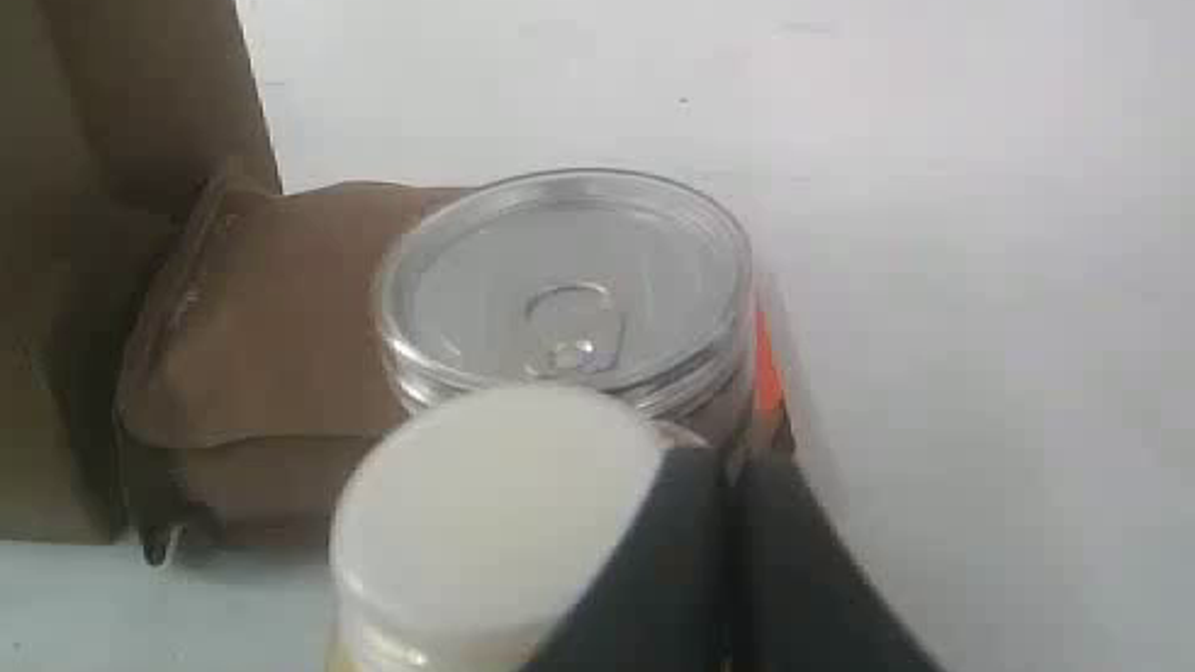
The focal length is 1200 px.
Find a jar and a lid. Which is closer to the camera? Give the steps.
Jar: at (480, 517), depth ≈ 12.5 cm
Lid: at (595, 278), depth ≈ 22.8 cm
Compare the depths: 12.5 < 22.8
Answer: jar
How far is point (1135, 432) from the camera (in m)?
0.354
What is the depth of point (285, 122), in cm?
53.8
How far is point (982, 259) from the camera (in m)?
0.432
